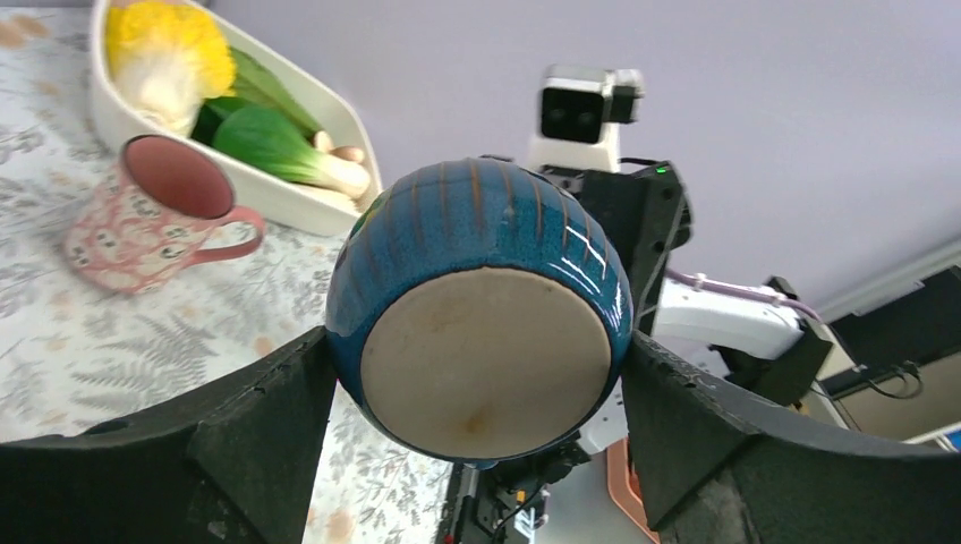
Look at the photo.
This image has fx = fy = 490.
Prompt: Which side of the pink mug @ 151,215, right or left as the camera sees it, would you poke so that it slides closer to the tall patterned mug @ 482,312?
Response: Left.

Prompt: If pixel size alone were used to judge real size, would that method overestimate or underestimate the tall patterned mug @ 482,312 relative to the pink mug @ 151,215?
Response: Overestimate.

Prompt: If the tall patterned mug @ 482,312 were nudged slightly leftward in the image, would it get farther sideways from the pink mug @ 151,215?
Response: No.

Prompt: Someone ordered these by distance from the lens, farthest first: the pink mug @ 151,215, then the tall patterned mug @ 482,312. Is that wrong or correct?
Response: Correct.

